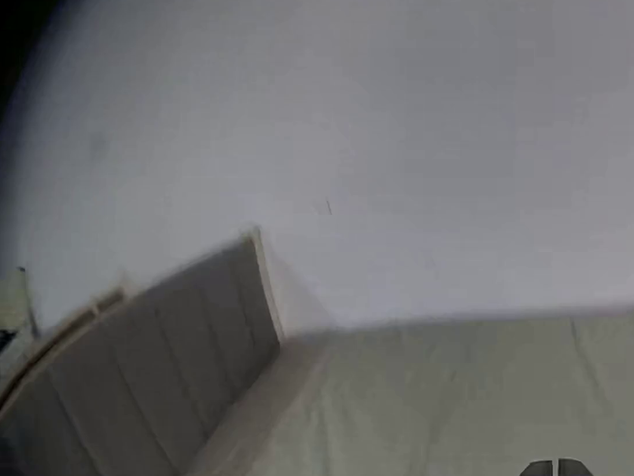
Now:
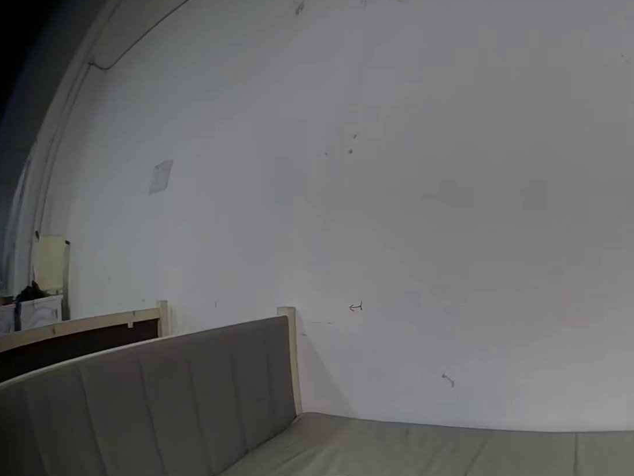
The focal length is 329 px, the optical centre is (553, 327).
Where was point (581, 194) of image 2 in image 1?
[560, 63]
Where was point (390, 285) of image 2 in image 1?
[358, 179]
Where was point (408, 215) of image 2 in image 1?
[370, 102]
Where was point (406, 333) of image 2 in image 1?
[381, 227]
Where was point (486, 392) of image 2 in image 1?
[473, 278]
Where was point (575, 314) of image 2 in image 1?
[561, 187]
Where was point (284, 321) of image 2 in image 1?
[250, 245]
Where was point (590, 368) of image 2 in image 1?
[580, 242]
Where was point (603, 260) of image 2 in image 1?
[587, 130]
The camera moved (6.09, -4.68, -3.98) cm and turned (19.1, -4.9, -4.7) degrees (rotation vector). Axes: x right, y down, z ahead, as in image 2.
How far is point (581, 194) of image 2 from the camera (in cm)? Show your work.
In image 1: (560, 63)
Lens distortion: too large to triangulate
Depth ≈ 104.9 cm
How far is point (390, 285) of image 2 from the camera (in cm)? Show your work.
In image 1: (358, 179)
Lens distortion: too large to triangulate
Depth ≈ 100.2 cm
